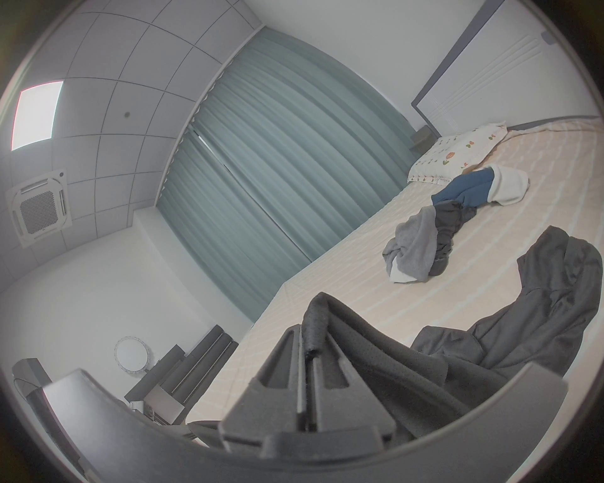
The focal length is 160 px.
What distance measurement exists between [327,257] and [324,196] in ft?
2.163

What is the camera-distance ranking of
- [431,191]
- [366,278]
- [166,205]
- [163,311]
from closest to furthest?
[366,278], [431,191], [163,311], [166,205]

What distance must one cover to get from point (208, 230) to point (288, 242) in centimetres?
124.6

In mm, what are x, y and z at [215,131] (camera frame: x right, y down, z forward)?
(-1078, -1373, 1651)

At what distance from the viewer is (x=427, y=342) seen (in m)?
0.191

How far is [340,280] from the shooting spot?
0.745 metres

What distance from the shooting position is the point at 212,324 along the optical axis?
86.03 inches

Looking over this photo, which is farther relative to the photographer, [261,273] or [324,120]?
[261,273]

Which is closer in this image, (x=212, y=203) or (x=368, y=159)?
(x=368, y=159)

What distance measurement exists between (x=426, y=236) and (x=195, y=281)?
286.1cm

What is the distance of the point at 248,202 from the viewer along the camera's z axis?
183.4 centimetres

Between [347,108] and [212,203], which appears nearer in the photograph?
[347,108]

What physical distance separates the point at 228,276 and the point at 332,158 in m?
2.157

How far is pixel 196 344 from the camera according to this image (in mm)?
1942

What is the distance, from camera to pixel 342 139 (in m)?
1.366

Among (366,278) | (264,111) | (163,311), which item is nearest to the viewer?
(366,278)

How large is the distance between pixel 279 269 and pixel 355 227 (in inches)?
41.02

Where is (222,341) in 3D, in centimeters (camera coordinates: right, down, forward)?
(-115.5, 146.7, 203.4)

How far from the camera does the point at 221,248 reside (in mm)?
2198

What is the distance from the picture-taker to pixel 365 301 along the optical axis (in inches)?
18.67

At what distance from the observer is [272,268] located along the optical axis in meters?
2.045

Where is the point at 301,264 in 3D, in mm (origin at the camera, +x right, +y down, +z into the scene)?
(0, 268, 1903)

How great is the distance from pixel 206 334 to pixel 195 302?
1.811 ft
